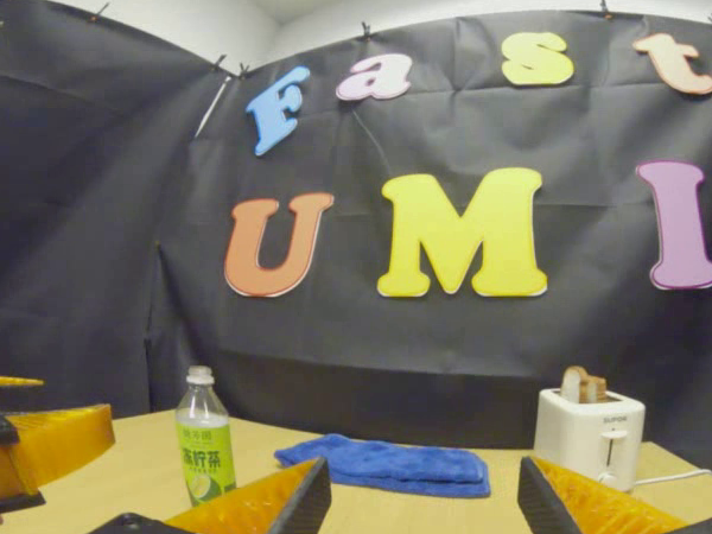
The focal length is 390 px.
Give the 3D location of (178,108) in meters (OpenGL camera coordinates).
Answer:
(-0.668, 0.646, -1.143)

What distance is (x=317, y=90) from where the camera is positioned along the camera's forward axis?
107.7 centimetres

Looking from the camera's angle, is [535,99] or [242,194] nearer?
[535,99]

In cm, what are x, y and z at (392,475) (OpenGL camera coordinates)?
(4.1, -36.3, -50.0)

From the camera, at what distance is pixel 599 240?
23.90 inches

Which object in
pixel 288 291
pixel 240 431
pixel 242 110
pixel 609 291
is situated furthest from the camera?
pixel 242 110

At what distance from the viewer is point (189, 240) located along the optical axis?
3.435ft

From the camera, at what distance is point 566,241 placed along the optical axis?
2.114ft

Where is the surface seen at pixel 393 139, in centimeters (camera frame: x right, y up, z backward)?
(8.1, 36.2, -89.2)

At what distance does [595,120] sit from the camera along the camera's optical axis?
671mm

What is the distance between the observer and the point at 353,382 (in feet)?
2.495

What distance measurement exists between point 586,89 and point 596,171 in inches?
11.23

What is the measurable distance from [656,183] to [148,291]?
4.357ft

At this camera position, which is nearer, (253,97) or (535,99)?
(535,99)

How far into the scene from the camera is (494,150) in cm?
76.8

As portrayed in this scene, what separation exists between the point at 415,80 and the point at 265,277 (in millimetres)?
720

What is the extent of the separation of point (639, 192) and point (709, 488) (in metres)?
0.630

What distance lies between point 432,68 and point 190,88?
0.901 m

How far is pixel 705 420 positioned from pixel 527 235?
58.2 centimetres

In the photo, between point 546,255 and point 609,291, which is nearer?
point 609,291

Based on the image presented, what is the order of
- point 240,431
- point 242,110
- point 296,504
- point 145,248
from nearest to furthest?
1. point 296,504
2. point 240,431
3. point 145,248
4. point 242,110

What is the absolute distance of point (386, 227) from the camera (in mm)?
832

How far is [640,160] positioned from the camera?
1.929 feet
